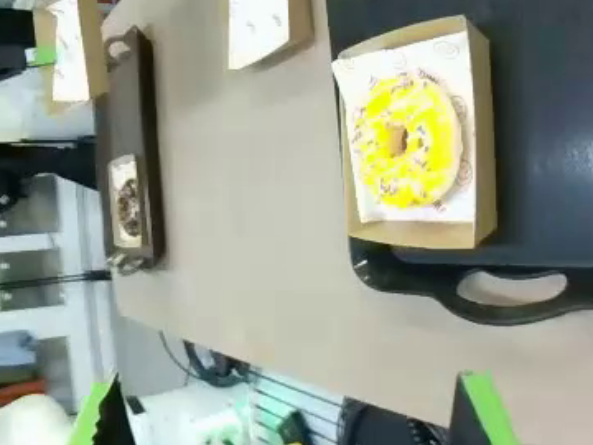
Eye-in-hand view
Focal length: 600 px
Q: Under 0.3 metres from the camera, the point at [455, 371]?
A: No.
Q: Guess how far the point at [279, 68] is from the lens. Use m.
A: 0.59 metres.
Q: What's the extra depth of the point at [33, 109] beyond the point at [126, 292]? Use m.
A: 2.83 metres.
